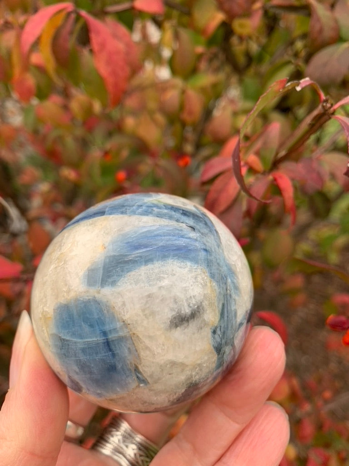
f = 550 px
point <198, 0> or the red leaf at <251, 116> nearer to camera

the red leaf at <251, 116>

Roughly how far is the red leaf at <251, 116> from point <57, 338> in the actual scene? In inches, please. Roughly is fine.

around 4 inches

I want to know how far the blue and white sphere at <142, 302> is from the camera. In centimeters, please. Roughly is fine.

around 19 centimeters

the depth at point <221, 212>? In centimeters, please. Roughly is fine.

around 23 centimeters

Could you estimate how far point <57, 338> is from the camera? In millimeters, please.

around 197 millimeters

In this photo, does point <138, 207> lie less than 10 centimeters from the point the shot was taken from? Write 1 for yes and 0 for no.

0

